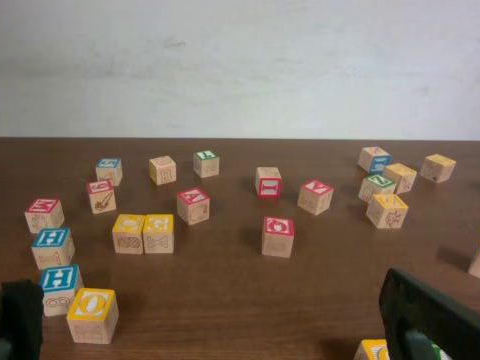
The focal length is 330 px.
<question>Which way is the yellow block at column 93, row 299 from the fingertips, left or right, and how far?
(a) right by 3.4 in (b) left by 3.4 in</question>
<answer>b</answer>
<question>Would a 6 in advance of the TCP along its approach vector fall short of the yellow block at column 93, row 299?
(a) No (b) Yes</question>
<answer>a</answer>
